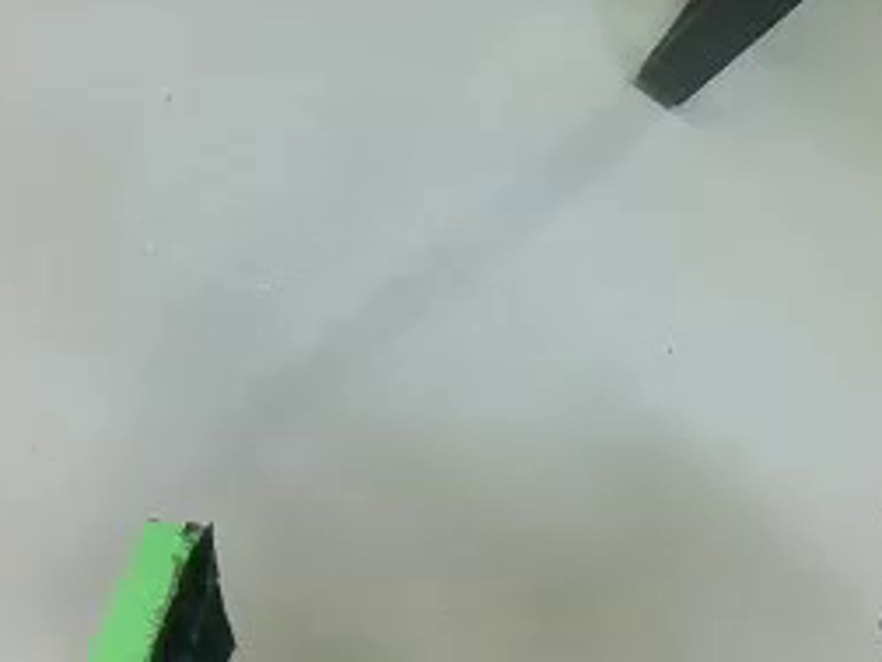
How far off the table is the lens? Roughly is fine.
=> 10 inches
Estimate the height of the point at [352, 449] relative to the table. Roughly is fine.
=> 0 inches
